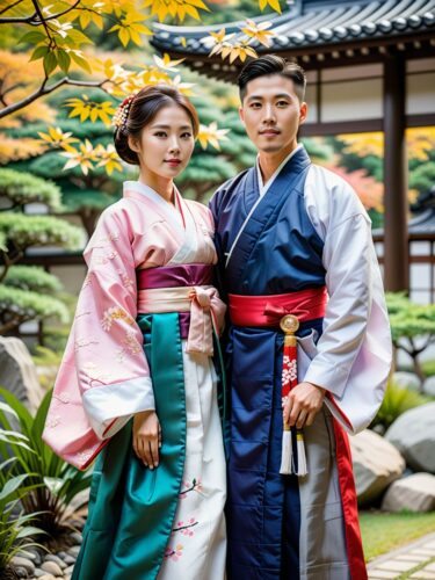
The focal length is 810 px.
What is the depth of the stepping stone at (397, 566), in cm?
456.2
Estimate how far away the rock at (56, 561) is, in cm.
427.0
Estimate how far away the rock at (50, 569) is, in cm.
414.8
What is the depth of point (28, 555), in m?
4.195
